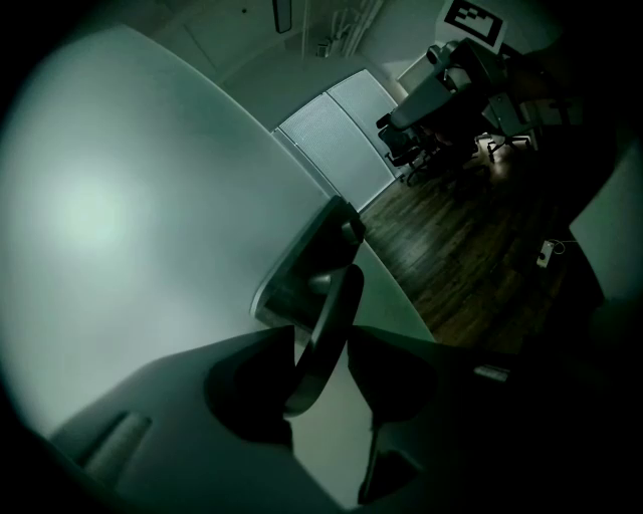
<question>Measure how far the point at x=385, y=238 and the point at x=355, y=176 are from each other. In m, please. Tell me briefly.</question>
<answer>Roughly 1.51 m.</answer>
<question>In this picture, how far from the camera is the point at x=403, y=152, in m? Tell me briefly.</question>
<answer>Estimated at 2.01 m.</answer>
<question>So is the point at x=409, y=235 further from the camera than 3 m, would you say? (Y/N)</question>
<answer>N.</answer>
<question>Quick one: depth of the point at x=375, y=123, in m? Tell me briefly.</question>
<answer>2.26 m or so.</answer>
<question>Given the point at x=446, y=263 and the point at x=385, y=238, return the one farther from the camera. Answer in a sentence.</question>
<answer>The point at x=385, y=238 is deeper.</answer>
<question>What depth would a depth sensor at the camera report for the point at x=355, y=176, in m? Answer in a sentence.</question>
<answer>The depth is 2.60 m.</answer>
